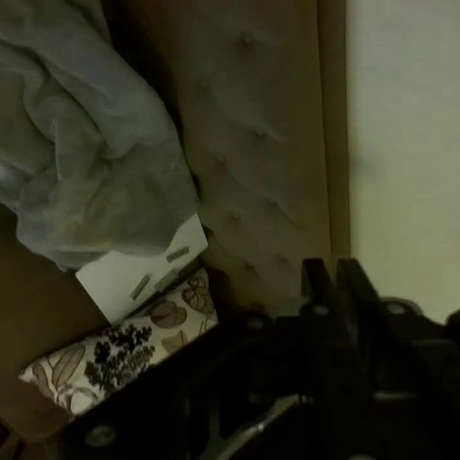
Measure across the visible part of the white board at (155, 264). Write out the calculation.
Real size: about 31.2 cm
Edges: (92, 298), (205, 238)
Size in the image = sqrt((205 - 92)^2 + (298 - 238)^2) = 128 px
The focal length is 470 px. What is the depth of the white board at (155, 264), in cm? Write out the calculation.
Depth = focal length * real size / size in the image = 470 * 31.2 / 128 = 114.6 cm
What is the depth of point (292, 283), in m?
1.141
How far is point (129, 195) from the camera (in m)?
0.888
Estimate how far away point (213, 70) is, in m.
0.826
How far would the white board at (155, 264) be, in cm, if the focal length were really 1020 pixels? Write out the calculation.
Depth = focal length * real size / size in the image = 1020 * 31.2 / 128 = 248.6 cm
